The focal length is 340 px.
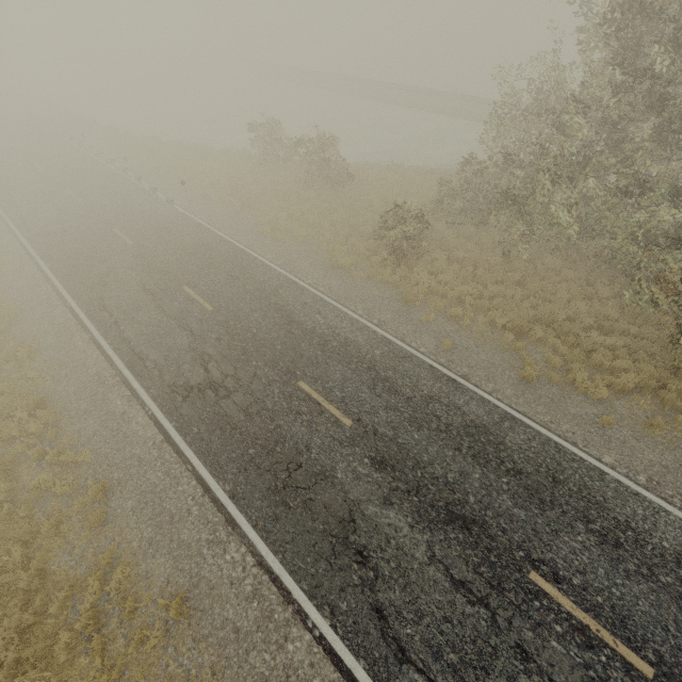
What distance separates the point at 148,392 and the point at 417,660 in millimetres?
9778

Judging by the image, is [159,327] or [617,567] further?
[159,327]

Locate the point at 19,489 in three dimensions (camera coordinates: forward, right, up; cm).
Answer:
(905, -853, -395)

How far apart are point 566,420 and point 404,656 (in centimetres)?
746

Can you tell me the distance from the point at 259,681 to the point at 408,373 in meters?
8.02

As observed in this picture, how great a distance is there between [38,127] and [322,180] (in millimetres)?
31306

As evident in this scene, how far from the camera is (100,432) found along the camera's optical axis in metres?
10.1

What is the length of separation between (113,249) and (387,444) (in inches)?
634

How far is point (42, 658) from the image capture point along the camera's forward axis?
22.4 ft

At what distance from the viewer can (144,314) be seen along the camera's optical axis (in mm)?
13312

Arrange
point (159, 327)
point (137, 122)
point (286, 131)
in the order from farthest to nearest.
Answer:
point (137, 122) → point (286, 131) → point (159, 327)

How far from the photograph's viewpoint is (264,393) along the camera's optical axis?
34.7 feet

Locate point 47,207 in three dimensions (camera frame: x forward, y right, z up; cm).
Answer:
(2012, -1733, 789)

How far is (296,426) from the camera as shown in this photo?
9766mm

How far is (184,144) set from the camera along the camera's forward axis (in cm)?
2786

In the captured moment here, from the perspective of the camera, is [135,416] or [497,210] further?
[497,210]

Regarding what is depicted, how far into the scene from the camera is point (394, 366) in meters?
11.3

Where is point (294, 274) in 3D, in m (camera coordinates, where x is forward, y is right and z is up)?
(15.33, -2.08, 2.99)

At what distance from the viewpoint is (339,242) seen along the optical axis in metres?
16.9

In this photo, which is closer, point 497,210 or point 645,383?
point 645,383

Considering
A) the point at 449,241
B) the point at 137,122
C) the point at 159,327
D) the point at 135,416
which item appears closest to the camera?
the point at 135,416
